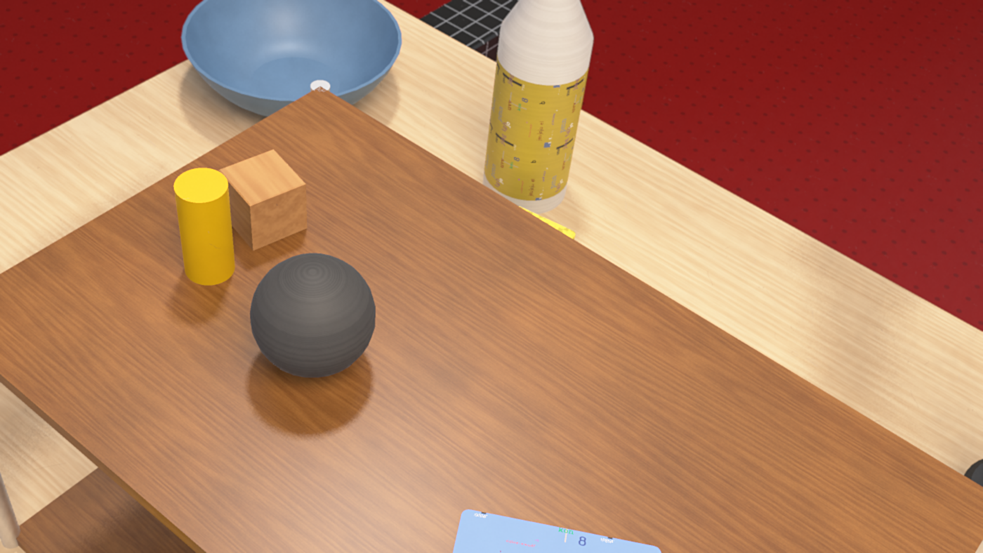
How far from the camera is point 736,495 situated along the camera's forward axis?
1.721 ft

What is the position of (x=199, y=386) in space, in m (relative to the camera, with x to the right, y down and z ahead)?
(-0.134, 0.050, 0.540)

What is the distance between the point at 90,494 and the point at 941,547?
479mm

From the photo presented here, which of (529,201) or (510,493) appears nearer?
(510,493)

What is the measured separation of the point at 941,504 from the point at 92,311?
15.91 inches

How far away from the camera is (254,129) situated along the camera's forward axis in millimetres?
672

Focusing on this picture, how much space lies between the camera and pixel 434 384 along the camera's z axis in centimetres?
55.3

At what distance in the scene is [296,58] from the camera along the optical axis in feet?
3.43

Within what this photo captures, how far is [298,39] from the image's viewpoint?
3.460 ft

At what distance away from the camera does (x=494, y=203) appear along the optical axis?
647 mm

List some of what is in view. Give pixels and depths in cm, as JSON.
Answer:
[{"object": "bowl", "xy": [291, 48], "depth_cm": 105.2}, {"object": "block", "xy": [265, 199], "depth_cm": 58.6}]

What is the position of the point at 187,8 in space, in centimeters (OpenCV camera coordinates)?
(-66.2, -58.5, 257.7)

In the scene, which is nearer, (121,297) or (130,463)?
(130,463)

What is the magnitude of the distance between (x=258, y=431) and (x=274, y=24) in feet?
2.00

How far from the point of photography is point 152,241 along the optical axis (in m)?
0.60

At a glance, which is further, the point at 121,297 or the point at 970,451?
the point at 970,451

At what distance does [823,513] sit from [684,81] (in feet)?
6.95

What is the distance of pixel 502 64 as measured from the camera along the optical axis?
2.810 feet
